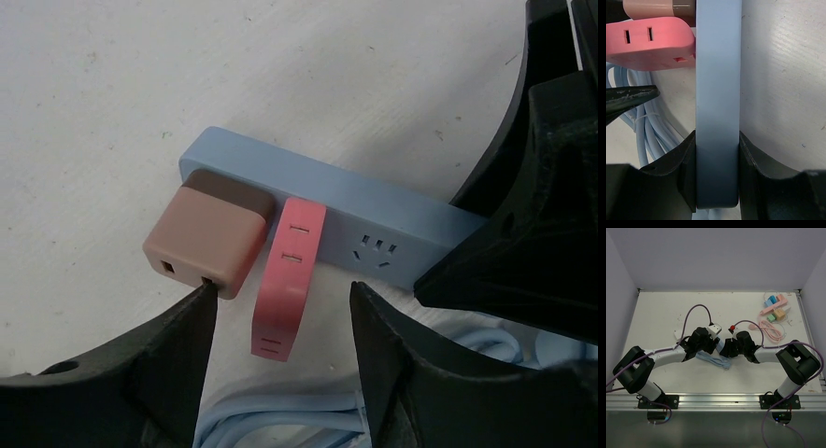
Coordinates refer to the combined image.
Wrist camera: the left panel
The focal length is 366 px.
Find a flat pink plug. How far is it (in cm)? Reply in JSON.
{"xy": [287, 280], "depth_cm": 12.5}
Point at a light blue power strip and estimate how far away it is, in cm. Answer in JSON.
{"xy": [373, 220], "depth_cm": 15.5}
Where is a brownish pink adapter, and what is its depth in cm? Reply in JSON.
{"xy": [209, 238], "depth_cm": 14.3}
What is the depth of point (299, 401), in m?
0.193
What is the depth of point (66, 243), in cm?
20.9
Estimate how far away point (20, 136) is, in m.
0.215
